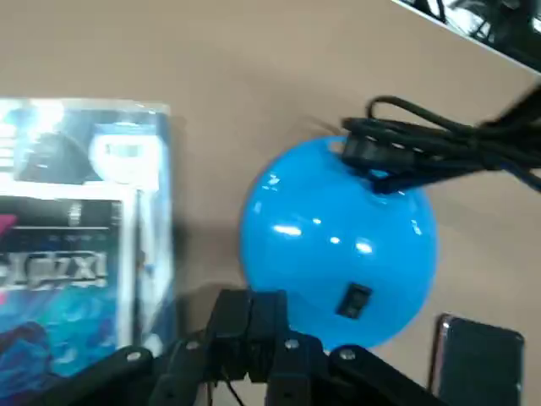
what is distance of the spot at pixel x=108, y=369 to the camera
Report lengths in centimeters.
Approximately 8.9 cm
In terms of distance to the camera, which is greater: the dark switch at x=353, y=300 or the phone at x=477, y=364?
The phone
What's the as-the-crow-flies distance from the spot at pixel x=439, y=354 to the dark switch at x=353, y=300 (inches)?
Approximately 3.8 in
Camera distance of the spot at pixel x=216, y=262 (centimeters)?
Approximately 19.4 cm
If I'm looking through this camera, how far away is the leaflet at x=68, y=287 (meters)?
Approximately 0.158 m
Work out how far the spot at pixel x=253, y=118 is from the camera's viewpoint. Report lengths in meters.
Approximately 0.212 m
